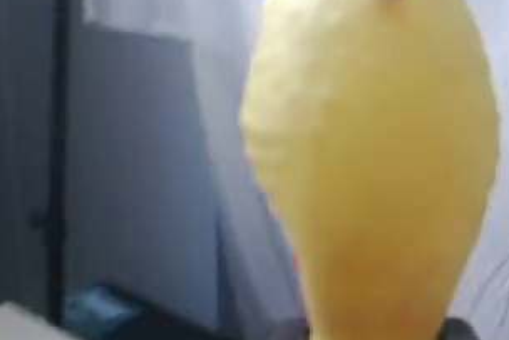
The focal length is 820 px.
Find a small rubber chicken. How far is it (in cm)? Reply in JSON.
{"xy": [370, 121], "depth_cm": 9.5}
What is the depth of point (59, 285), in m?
1.329
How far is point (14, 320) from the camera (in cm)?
108.1
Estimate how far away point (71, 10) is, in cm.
124.7
